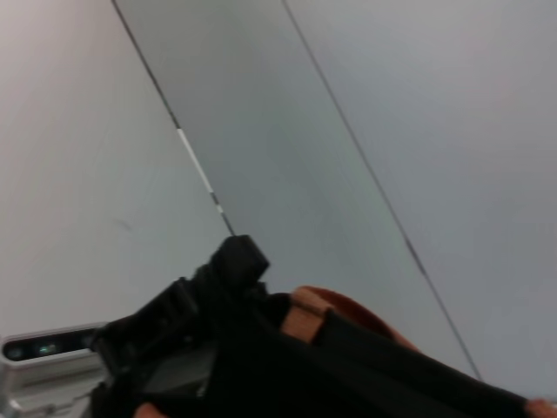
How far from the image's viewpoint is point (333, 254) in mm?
762

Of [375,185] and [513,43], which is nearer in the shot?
[513,43]

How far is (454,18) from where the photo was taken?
497mm

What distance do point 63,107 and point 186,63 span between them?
224 mm

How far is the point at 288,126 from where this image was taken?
0.735 meters

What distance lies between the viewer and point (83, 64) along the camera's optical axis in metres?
0.932

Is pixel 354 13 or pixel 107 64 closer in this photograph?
pixel 354 13

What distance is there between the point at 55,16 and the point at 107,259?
44.1 cm

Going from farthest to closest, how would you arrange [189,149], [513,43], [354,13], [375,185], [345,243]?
[189,149], [345,243], [375,185], [354,13], [513,43]

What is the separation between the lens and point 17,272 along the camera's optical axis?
0.807 metres

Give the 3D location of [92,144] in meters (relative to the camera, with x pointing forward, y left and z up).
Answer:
(0.903, 0.326, 0.113)

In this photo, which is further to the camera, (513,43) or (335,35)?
(335,35)

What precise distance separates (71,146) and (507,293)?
2.301 feet

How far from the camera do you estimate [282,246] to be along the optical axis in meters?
0.859

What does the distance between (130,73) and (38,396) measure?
721 mm

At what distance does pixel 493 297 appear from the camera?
1.911 ft

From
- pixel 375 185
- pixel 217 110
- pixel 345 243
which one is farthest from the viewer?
pixel 217 110

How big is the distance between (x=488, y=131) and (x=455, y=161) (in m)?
0.051

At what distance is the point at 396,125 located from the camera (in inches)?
23.35

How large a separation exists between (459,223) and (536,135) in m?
0.132

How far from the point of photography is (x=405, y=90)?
1.861ft

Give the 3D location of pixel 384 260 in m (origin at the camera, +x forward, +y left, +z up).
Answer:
(0.688, -0.130, -0.066)

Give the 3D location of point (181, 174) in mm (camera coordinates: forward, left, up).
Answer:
(955, 186, 65)
